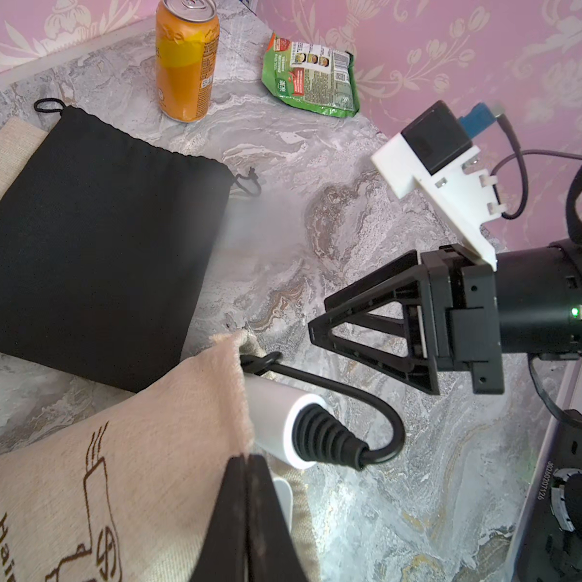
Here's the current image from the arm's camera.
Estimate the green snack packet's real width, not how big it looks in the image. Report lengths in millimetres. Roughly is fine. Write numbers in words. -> one hundred forty-one millimetres
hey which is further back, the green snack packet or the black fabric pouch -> the green snack packet
